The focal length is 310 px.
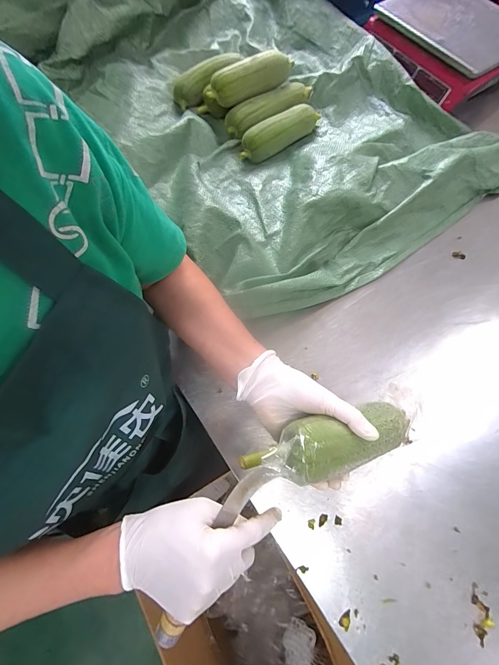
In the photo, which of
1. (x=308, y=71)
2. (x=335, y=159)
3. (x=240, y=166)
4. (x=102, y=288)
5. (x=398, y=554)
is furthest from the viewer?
(x=308, y=71)

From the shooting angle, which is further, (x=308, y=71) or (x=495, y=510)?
(x=308, y=71)

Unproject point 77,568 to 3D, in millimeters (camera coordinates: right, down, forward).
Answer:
(-136, 187, 257)

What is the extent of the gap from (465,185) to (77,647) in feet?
5.133

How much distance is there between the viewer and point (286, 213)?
589 mm

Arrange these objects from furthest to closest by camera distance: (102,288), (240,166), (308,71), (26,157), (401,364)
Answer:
(308,71), (240,166), (401,364), (102,288), (26,157)

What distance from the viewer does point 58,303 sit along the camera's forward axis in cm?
21.2

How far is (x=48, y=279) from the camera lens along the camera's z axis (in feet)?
0.665

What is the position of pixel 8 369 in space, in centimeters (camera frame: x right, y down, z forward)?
(-14.7, 2.2, 19.6)

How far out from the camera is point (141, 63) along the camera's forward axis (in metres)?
0.743

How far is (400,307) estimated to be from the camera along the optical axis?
0.545m

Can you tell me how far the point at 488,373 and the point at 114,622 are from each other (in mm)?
1198

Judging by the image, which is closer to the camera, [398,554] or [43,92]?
[43,92]

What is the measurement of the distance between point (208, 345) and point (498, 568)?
1.582 feet

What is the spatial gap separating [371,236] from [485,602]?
1.841ft

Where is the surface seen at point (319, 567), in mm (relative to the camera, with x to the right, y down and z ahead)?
(94, 309, 417)

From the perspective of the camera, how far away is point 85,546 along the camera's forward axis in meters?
0.265

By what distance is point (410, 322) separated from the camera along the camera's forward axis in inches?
21.01

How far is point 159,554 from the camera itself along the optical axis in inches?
9.91

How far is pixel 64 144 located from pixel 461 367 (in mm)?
584

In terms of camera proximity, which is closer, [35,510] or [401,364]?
[35,510]

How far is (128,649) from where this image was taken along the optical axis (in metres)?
0.942

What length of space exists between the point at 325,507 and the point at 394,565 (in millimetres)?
108
